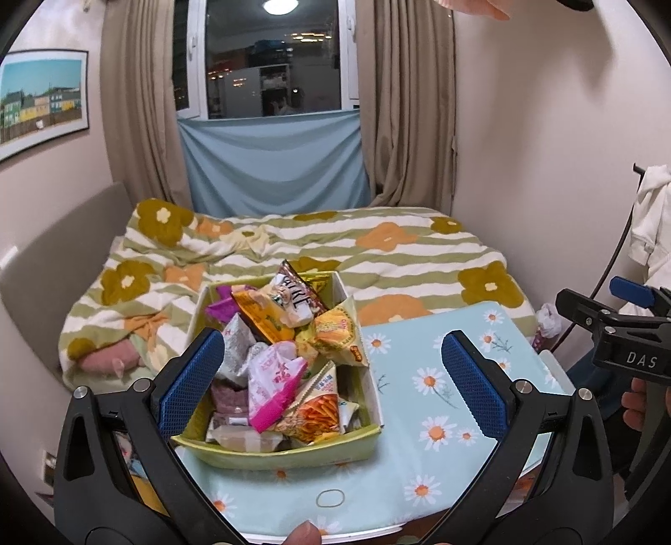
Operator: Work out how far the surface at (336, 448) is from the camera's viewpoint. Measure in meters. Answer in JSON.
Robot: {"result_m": 0.22}
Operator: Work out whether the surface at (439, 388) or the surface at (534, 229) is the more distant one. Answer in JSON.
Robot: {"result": "surface at (534, 229)"}
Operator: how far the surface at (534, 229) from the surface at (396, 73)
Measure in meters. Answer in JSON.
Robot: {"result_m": 1.03}
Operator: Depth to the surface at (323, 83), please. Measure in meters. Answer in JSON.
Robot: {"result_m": 1.32}
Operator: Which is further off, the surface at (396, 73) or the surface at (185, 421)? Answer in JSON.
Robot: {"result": "surface at (396, 73)"}
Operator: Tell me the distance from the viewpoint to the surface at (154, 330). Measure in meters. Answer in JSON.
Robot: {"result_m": 0.66}
